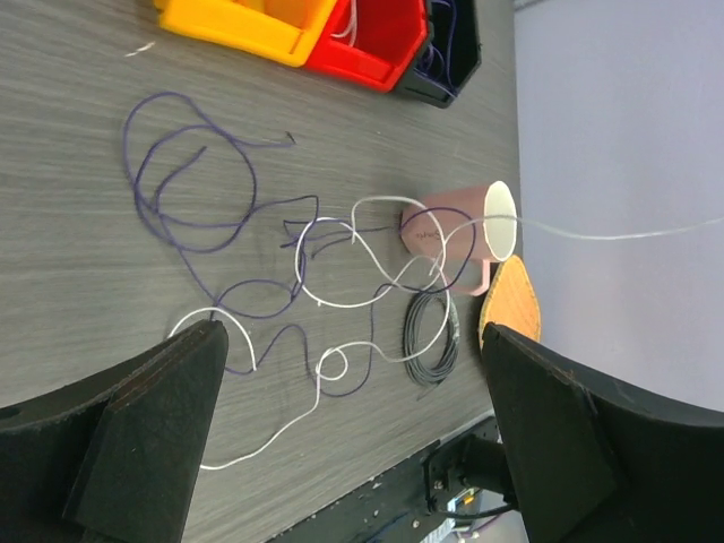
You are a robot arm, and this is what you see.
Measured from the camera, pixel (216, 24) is 29.7 centimeters away.
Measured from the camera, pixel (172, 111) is 31.0 centimeters away.
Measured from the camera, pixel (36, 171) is 24.8 centimeters away.
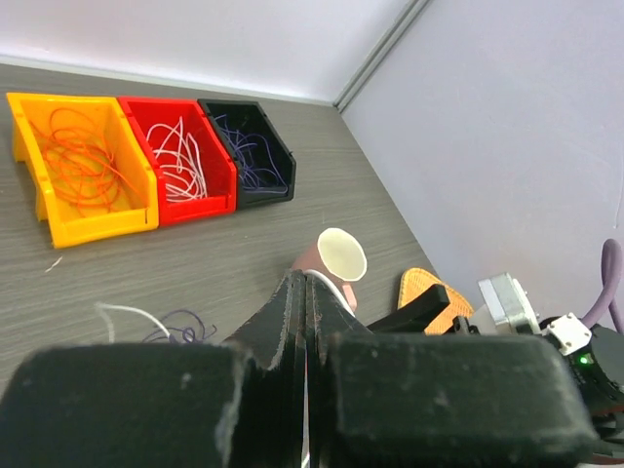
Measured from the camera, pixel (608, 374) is 26.1 centimeters away.
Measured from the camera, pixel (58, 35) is 57.3 centimeters away.
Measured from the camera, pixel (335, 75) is 93.5 centimeters away.
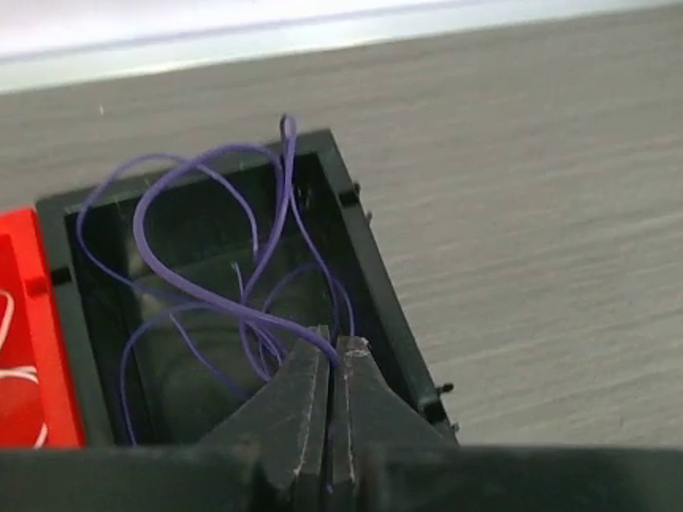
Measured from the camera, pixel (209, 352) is 29.2 centimeters away.
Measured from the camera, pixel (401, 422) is 8.9 centimeters away.
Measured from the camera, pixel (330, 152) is 25.5 centimeters away.
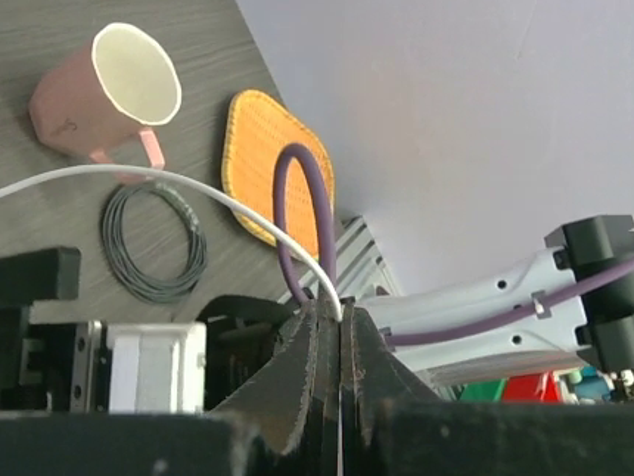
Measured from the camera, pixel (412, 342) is 36.1 centimeters away.
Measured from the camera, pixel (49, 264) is 24.2 centimeters away.
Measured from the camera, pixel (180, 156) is 63.0 centimeters away.
